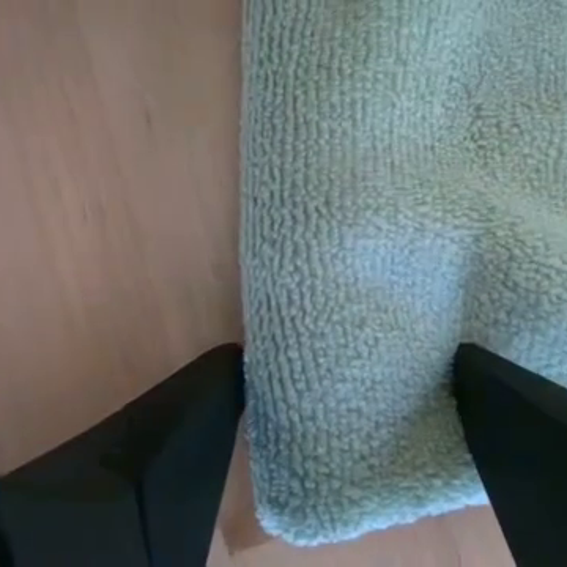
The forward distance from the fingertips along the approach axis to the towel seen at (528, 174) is 0.020 m.
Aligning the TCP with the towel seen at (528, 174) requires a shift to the right.
